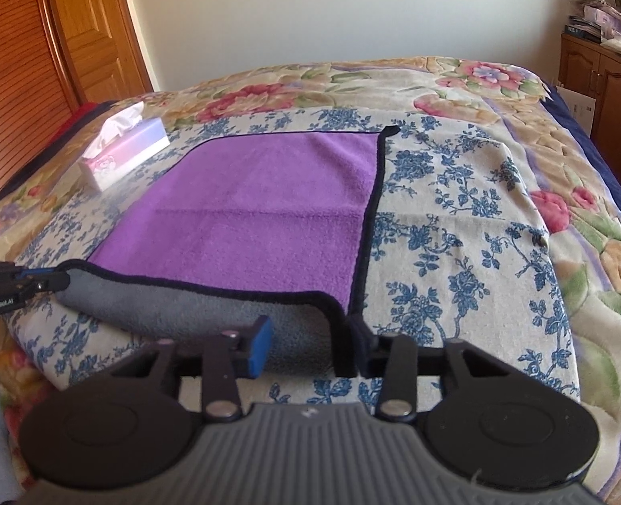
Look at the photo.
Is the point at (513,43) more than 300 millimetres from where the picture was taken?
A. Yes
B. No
A.

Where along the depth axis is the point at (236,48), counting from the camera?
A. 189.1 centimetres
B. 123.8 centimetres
B.

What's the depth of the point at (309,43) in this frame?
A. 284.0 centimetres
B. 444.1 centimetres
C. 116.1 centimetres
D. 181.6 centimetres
C.

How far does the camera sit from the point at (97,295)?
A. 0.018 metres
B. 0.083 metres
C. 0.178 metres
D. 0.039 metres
C.

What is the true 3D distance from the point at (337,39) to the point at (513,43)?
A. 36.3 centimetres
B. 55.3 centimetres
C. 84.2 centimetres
C.

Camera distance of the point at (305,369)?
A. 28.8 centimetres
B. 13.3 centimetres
B.

